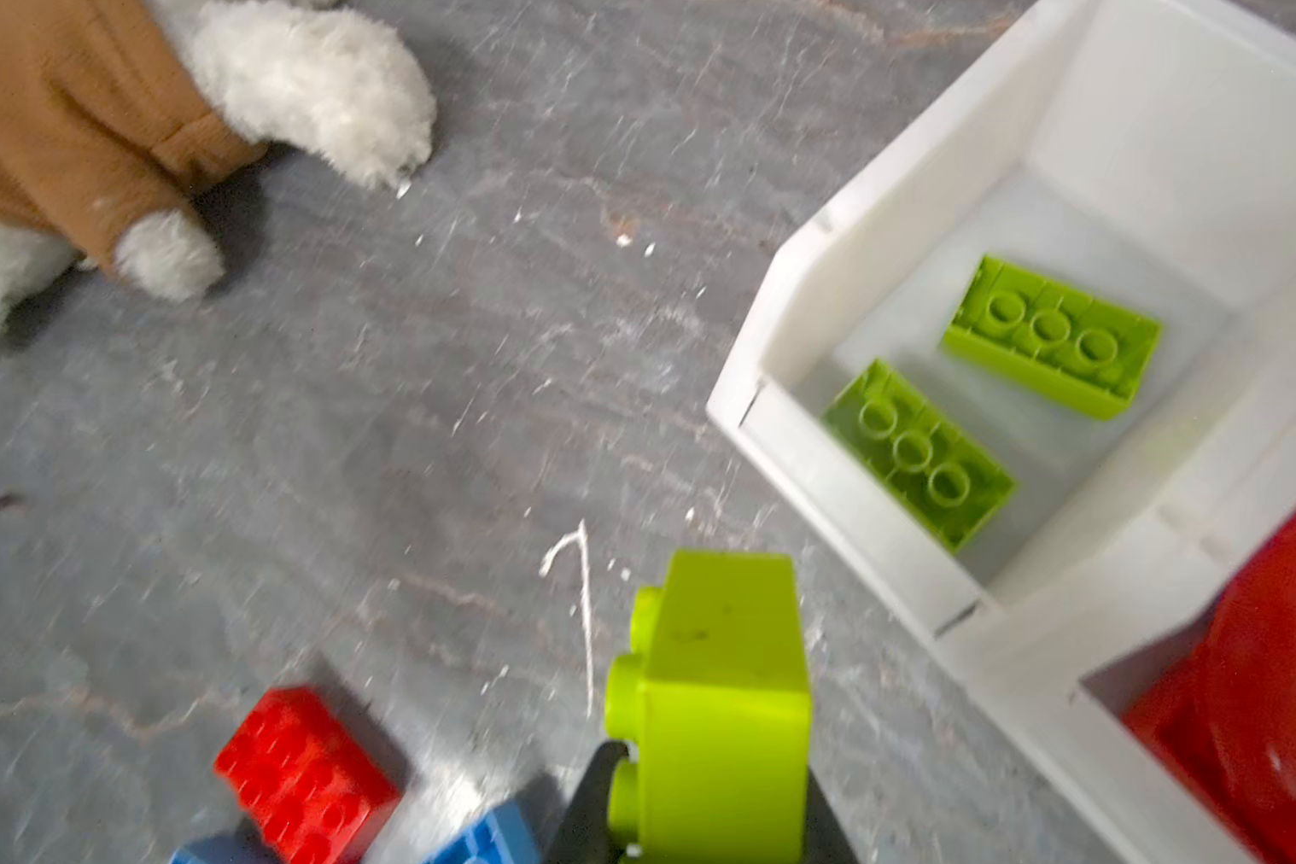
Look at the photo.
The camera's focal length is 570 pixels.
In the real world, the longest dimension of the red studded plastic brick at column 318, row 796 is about 65 mm.
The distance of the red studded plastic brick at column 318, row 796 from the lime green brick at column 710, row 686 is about 223 mm.
